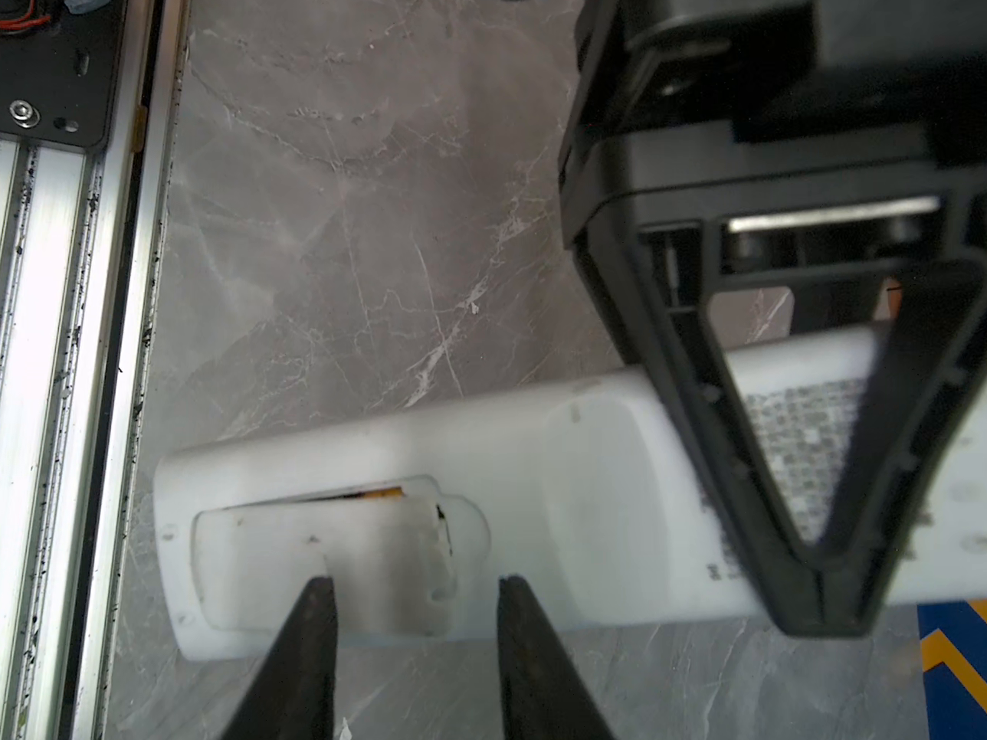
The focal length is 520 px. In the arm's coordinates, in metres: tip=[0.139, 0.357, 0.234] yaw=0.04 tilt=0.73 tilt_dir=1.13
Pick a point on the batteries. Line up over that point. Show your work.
Batteries: pixel (385, 495)
Where the gripper would land: (393, 579)
Gap right in the image: about -0.002 m
Gap up in the image: about 0.016 m
Image right, in the arm's axes = (cos(yaw), sin(yaw)) = (cos(0.04), sin(0.04)) = (0.999, 0.040)
Image up, in the arm's axes = (-sin(yaw), cos(yaw)) = (-0.040, 0.999)
Move = gap right * image right + gap up * image up = -0.002 * (0.999, 0.040) + 0.016 * (-0.040, 0.999) = (-0.003, 0.016) m
New position = tip + move = (0.139, 0.357) + (-0.003, 0.016) = (0.136, 0.373) m
Length of the move = sqrt((-0.003)^2 + 0.016^2) = 0.016 m
Lined up before moving (within 0.02 m)? 0.016 < 0.02, so yes
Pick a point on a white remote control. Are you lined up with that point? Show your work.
White remote control: pixel (511, 453)
Where the gripper would land: (393, 579)
Gap right in the image: about 0.020 m
Gap up in the image: about 0.024 m
Image right, in the arm's axes = (cos(yaw), sin(yaw)) = (cos(0.04), sin(0.04)) = (0.999, 0.040)
Image up, in the arm's axes = (-sin(yaw), cos(yaw)) = (-0.040, 0.999)
Move = gap right * image right + gap up * image up = 0.020 * (0.999, 0.040) + 0.024 * (-0.040, 0.999) = (0.019, 0.025) m
New position = tip + move = (0.139, 0.357) + (0.019, 0.025) = (0.158, 0.382) m
Length of the move = sqrt(0.019^2 + 0.025^2) = 0.031 m
Lined up (within 0.02 m)? 0.031 >= 0.02, so no
